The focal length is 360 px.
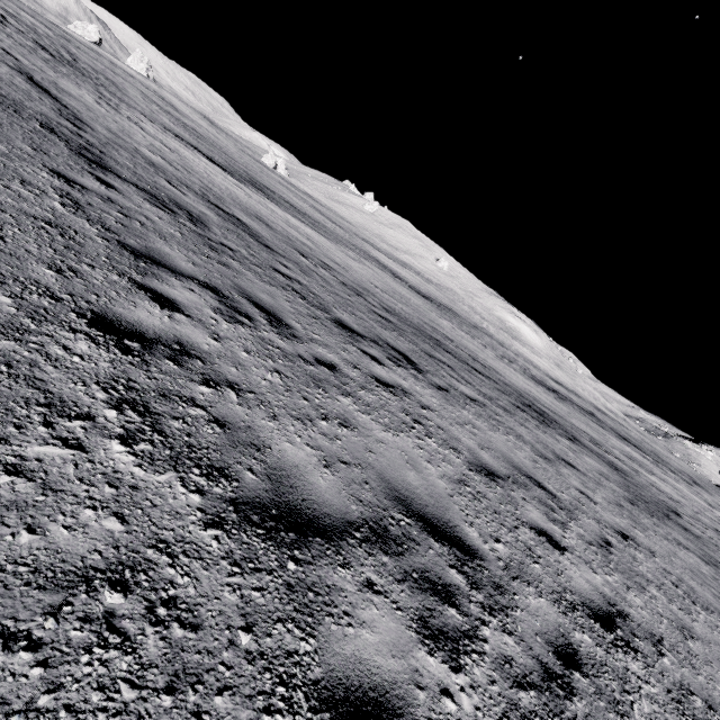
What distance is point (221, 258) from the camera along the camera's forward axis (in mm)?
6824

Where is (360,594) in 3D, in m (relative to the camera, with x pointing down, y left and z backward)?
(1.54, 0.00, -2.36)

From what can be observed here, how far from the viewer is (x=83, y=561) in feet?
5.25

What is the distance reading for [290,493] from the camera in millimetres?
2752

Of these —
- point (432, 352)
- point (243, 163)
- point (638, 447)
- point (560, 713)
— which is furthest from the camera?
point (243, 163)

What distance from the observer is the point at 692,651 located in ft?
15.3

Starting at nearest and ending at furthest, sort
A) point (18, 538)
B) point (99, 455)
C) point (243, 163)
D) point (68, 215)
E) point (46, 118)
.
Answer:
point (18, 538), point (99, 455), point (68, 215), point (46, 118), point (243, 163)

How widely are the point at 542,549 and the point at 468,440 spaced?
2170 millimetres

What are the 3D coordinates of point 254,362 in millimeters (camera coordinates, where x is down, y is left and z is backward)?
(33, 1217, -4164)

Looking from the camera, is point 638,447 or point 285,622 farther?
point 638,447

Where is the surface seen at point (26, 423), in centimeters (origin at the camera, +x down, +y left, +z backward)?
(35, 182, -196)

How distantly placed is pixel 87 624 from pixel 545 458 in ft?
30.7

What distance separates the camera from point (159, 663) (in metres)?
1.47

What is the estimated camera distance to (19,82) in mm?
8930

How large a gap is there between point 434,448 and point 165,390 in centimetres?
370

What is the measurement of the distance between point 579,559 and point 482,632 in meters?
3.16

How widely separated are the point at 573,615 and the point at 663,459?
182 feet

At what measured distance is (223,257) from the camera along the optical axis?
22.9 feet

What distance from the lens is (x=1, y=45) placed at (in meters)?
11.8

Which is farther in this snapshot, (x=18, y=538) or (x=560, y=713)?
(x=560, y=713)

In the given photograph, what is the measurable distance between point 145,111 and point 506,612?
103ft

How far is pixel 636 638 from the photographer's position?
13.4ft

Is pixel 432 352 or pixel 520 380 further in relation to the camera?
pixel 520 380
